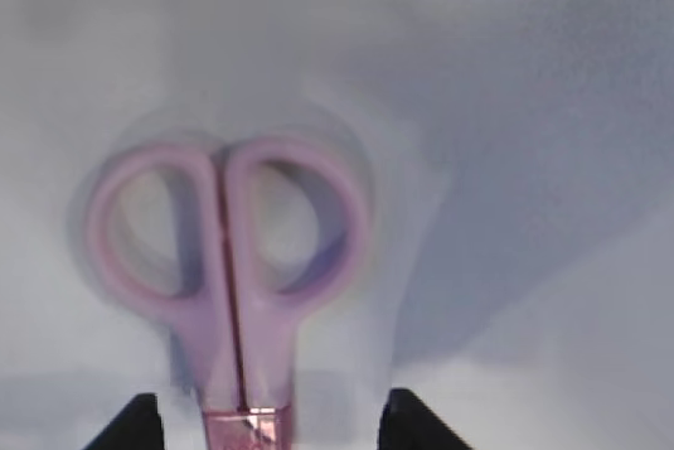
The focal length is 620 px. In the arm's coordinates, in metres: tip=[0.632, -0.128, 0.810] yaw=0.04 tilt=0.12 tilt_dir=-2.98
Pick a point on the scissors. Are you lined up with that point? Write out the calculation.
Scissors: at (231, 317)
Where the gripper would land: (270, 391)
Gap right in the picture ~ -0.007 m
Gap up in the picture ~ 0.016 m
Picture right, in the arm's axes = (cos(yaw), sin(yaw)) = (cos(0.04), sin(0.04)) = (0.999, 0.040)
Picture up, in the arm's axes = (-sin(yaw), cos(yaw)) = (-0.040, 0.999)
Move = gap right * picture right + gap up * picture up = -0.007 * (0.999, 0.040) + 0.016 * (-0.040, 0.999) = (-0.008, 0.016) m
Target = tip + move = (0.632, -0.128) + (-0.008, 0.016) = (0.624, -0.112) m
Distance to move = sqrt((-0.008)**2 + 0.016**2) = 0.018 m
Lined up (within 0.02 m)? 0.018 < 0.02, so yes
